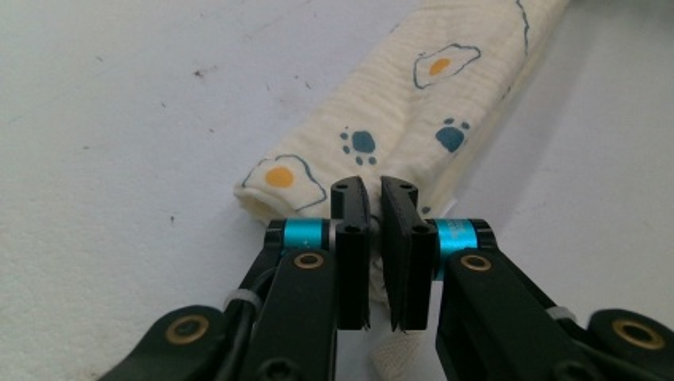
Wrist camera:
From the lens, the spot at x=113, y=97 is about 6.7 in away.
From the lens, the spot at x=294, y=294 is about 2.4 in away.
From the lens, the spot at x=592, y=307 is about 4.8 in away.
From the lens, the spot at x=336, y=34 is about 8.3 in away.
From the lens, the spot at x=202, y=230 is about 5.2 in away.
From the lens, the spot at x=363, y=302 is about 3.2 in away.
